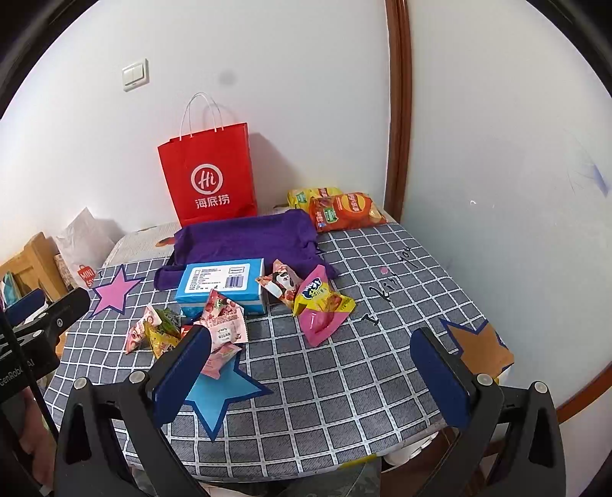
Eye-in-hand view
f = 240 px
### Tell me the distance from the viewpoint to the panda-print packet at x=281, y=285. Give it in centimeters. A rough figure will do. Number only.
37

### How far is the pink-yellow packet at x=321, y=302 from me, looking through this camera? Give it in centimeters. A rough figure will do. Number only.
35

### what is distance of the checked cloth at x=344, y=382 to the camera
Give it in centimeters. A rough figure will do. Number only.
29

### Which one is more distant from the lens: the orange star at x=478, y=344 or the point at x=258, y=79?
point at x=258, y=79

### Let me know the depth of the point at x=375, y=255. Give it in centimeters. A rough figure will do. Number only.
51

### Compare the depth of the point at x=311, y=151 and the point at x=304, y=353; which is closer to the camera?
point at x=304, y=353

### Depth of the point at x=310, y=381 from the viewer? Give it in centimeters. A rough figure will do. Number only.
29

